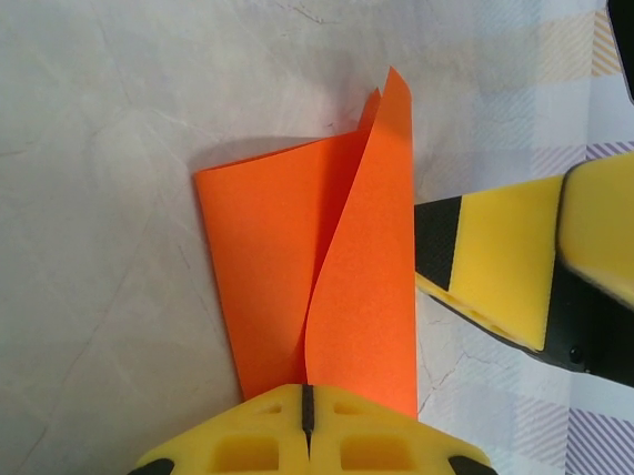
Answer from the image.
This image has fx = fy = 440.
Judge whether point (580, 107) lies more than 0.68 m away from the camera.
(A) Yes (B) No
B
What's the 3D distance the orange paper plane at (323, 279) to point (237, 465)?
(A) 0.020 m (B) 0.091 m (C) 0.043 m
C
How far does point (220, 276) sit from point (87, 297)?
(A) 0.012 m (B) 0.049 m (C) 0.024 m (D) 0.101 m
C
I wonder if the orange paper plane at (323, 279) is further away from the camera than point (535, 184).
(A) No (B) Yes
A
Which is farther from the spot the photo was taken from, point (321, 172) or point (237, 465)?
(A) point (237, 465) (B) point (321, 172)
B
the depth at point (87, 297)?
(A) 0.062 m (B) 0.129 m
A
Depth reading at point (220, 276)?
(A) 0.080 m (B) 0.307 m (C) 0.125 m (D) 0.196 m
A
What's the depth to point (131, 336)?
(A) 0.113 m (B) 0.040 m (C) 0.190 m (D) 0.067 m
D
